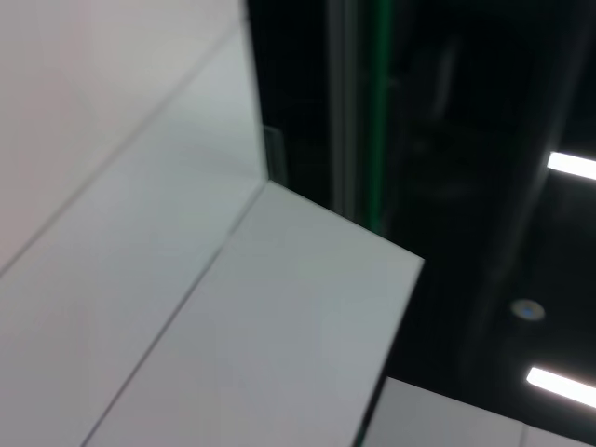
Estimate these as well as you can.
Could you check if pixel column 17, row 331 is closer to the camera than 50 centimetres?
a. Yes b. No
b
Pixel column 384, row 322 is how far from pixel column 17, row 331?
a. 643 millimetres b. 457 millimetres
a
